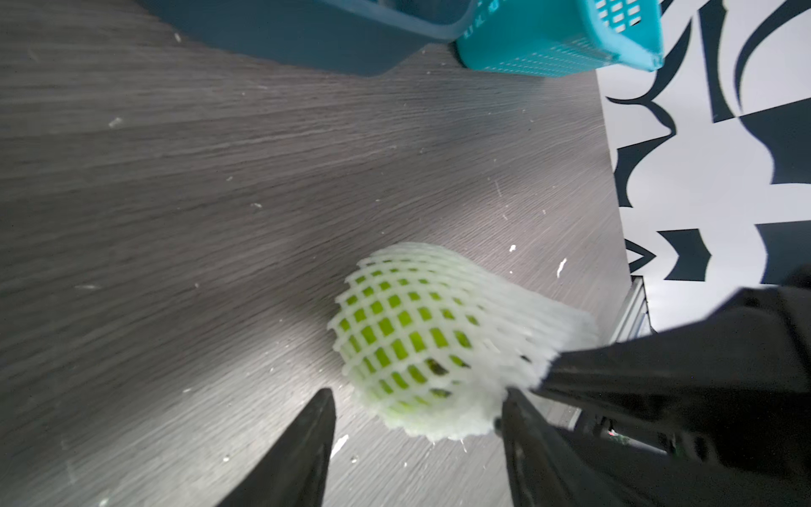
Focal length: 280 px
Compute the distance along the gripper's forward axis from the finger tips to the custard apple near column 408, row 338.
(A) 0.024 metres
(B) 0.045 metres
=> A
